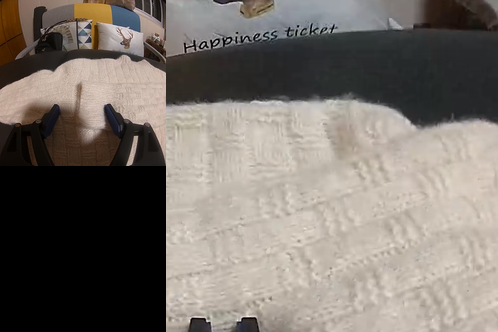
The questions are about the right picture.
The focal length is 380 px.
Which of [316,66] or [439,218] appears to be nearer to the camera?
[439,218]

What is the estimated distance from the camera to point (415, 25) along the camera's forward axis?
1276mm

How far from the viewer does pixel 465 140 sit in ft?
0.537

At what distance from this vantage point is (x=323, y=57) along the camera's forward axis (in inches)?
10.93

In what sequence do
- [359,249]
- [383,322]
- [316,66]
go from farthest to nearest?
[316,66] > [359,249] > [383,322]

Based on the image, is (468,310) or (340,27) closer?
(468,310)

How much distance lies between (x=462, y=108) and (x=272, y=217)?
16.0cm

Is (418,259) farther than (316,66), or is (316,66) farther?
(316,66)

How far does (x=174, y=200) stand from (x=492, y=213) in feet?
0.429

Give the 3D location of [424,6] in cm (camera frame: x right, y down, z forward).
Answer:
(35.0, -55.6, 123.5)

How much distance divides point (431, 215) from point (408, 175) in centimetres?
2.0

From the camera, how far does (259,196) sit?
0.152m

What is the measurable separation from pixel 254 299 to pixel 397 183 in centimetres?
6.9

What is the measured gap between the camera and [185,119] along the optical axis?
0.188m

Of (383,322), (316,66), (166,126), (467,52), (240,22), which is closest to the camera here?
(383,322)

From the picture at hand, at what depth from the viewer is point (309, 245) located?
132 millimetres

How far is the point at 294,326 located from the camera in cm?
10.8

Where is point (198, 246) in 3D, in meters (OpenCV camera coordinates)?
(-0.050, 0.030, 0.134)

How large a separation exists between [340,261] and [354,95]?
0.448 feet

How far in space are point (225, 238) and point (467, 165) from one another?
10.3 centimetres

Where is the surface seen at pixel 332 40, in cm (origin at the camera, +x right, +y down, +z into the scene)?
(0.5, -10.2, 30.2)

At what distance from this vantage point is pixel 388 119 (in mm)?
188

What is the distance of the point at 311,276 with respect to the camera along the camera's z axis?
0.401 feet
